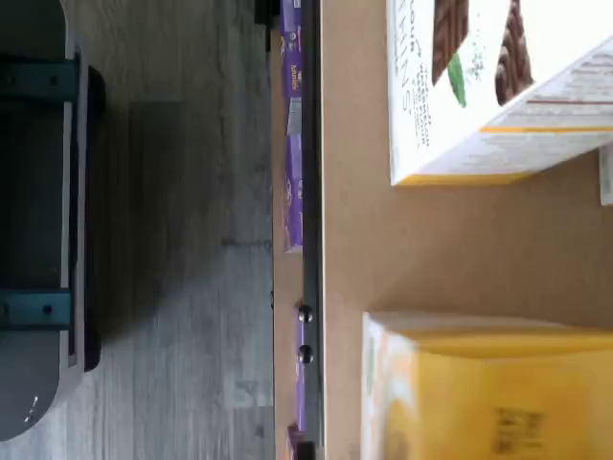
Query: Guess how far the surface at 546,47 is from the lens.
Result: Somewhere near 11.6 centimeters.
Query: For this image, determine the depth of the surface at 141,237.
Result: 95.4 centimeters.
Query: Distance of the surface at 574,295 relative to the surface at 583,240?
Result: Around 2.5 centimeters, point to point.
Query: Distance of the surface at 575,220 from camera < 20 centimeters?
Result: no
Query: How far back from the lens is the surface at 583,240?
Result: Roughly 25.8 centimeters from the viewpoint.
